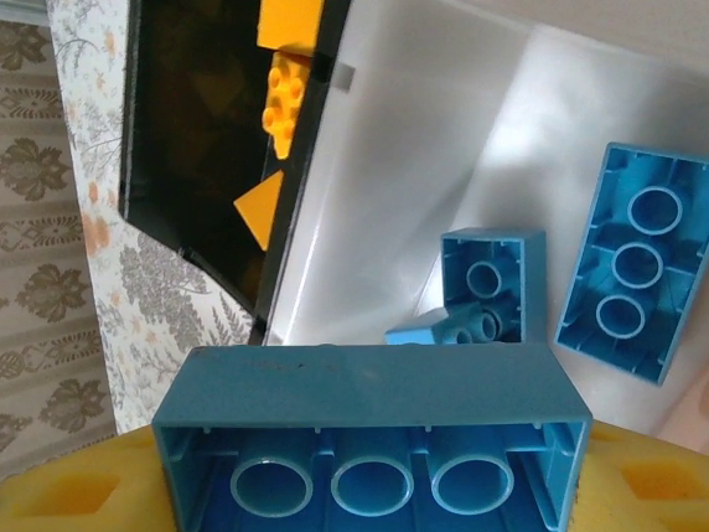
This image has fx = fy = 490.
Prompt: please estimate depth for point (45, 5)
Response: About 19.9 in.

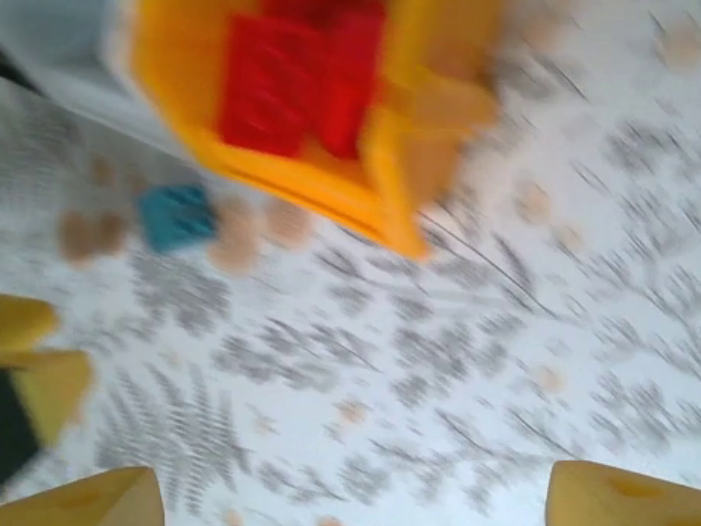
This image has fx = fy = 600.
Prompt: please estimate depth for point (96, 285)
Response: About 15.4 in.

